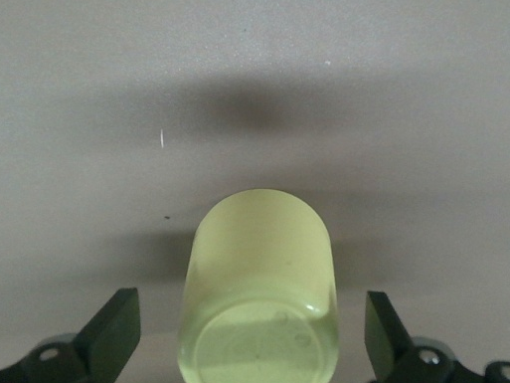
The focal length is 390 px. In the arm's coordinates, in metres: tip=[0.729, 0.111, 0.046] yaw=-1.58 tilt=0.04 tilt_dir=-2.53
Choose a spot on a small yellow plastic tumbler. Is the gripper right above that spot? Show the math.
Small yellow plastic tumbler: at (259, 302)
Going straight down, the gripper lands at: (256, 299)
Error right in the picture ≈ 0.003 m
Error up in the picture ≈ 0.019 m
Picture right, in the arm's axes = (cos(yaw), sin(yaw)) = (cos(-1.58), sin(-1.58)) = (-0.009, -1.000)
Picture up, in the arm's axes = (-sin(yaw), cos(yaw)) = (1.000, -0.009)
Move = error right · picture right + error up · picture up = 0.003 · (-0.009, -1.000) + 0.019 · (1.000, -0.009) = (0.019, -0.003) m
New position = tip + move = (0.729, 0.111) + (0.019, -0.003) = (0.748, 0.108) m
Length of the move = √(0.019² + (-0.003)²) = 0.019 m
Lined up (within 0.02 m)? 0.019 < 0.02, so yes
